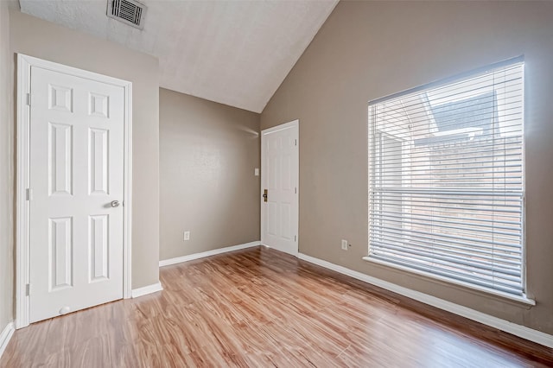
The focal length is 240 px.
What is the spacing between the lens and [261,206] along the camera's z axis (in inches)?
173

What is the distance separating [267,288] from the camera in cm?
259

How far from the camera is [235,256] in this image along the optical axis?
12.1 ft

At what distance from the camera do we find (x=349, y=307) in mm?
2180

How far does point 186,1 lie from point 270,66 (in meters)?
1.42

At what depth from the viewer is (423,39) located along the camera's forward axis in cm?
229

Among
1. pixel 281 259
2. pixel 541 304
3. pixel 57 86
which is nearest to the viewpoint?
pixel 541 304

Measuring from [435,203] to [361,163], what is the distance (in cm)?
87

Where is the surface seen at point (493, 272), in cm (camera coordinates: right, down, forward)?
(178, 72, 192)

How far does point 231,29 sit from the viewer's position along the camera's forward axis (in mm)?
2875

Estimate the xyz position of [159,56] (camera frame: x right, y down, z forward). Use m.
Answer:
(-1.44, -1.57, 2.89)

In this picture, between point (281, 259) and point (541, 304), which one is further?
point (281, 259)

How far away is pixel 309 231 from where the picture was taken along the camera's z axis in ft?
11.5

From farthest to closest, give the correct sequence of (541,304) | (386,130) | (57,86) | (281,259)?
(281,259) → (386,130) → (57,86) → (541,304)

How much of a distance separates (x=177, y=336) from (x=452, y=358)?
1.91 meters

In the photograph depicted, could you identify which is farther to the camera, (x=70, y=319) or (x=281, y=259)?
(x=281, y=259)

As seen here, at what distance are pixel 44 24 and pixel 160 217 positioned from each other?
2255 mm

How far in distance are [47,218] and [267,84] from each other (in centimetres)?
323

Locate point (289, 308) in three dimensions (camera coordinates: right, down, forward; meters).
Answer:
(0.12, 1.15, 2.18)

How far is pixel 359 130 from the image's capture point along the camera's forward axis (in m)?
2.85

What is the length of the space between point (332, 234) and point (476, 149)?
179 centimetres

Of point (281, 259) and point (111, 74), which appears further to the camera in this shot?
point (281, 259)

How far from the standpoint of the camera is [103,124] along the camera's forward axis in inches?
88.2
